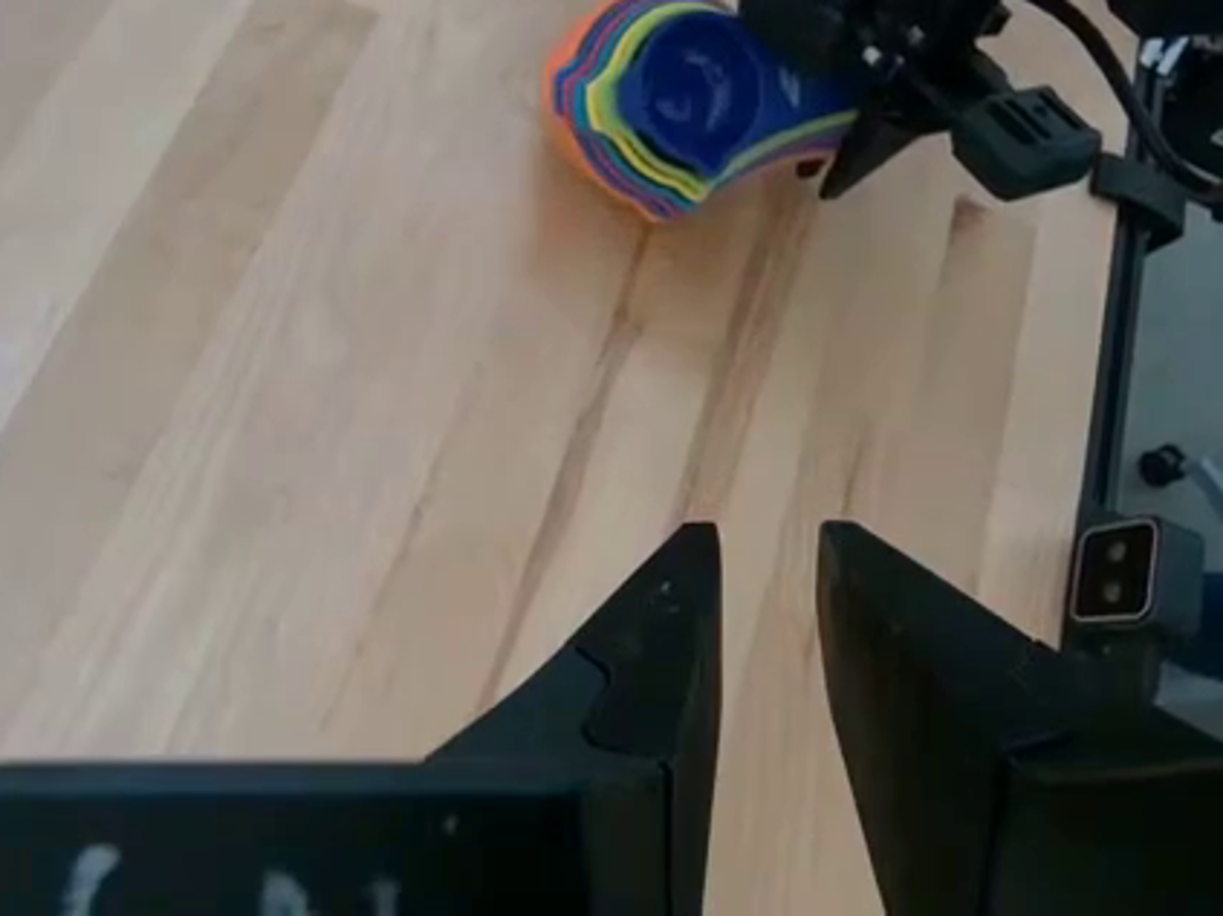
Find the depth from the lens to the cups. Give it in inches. 14.0 in
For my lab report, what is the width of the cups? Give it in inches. 3.5 in
